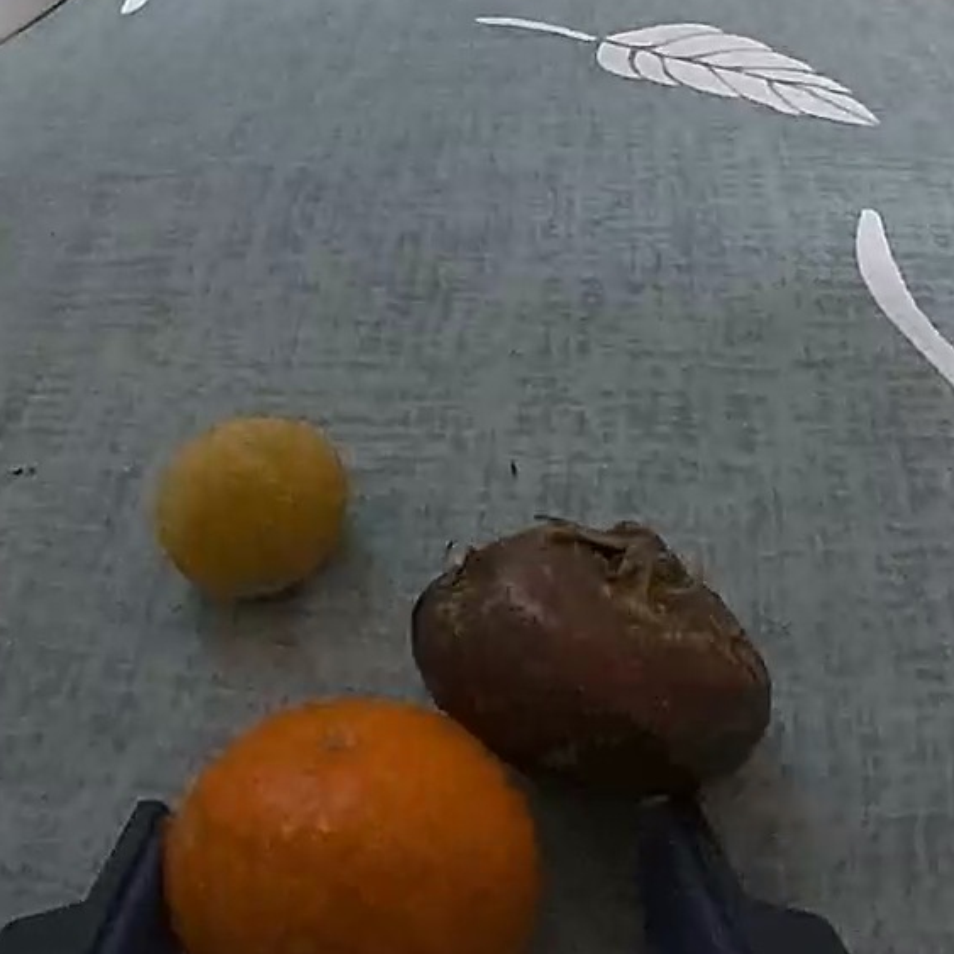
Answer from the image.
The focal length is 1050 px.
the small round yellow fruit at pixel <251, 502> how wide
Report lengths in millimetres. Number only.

29

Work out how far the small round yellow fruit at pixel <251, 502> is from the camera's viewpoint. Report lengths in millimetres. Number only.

144

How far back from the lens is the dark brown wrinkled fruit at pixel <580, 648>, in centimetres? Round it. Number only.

11

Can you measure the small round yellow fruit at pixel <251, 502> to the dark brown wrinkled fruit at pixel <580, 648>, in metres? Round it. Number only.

0.05

